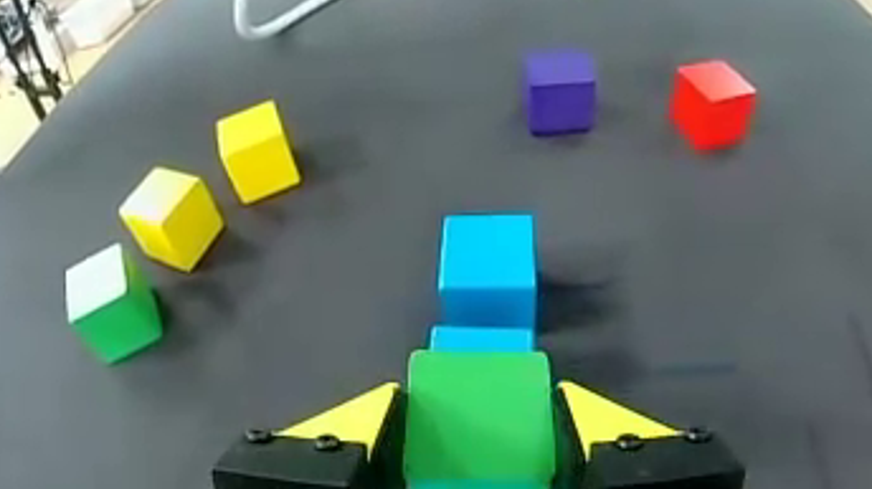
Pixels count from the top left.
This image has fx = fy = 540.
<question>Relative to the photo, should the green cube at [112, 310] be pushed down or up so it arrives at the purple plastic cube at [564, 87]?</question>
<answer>Up</answer>
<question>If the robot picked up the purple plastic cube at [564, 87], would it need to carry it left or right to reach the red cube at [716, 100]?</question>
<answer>Right</answer>
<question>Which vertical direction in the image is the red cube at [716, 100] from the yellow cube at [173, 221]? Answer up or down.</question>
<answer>Up</answer>
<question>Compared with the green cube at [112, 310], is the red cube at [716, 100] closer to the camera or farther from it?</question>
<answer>Farther</answer>
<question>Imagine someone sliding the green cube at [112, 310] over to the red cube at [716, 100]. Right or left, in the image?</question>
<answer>Right</answer>
